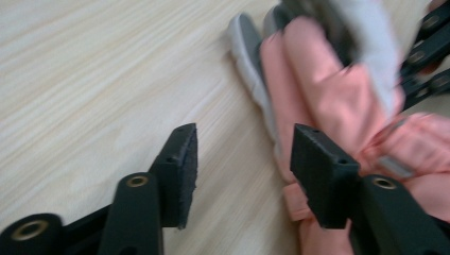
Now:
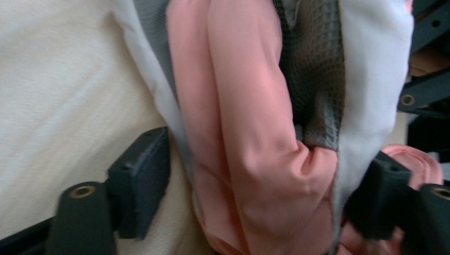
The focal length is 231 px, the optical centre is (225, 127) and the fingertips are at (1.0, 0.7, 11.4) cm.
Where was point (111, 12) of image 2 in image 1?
[230, 50]
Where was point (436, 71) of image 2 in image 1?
out of view
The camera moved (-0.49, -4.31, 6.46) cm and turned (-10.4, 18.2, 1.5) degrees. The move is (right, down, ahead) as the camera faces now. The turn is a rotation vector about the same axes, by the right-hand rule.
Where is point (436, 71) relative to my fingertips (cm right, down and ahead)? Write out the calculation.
Same point in image 1: out of view, so can't triangulate
Estimated depth ≈ 14.3 cm
Right of the camera = (x - centre x) · depth / focal length = (436 - 225) · 14.3 / 231 = 13.1 cm
Down from the camera = (y - centre y) · depth / focal length = (71 - 127) · 14.3 / 231 = -3.5 cm
From the fingertips = (right, down, depth) - fingertips = (13.1, -3.5, 14.3) - (1.0, 0.7, 11.4) = (12.1, -4.2, 2.9) cm
Between the fingers? no
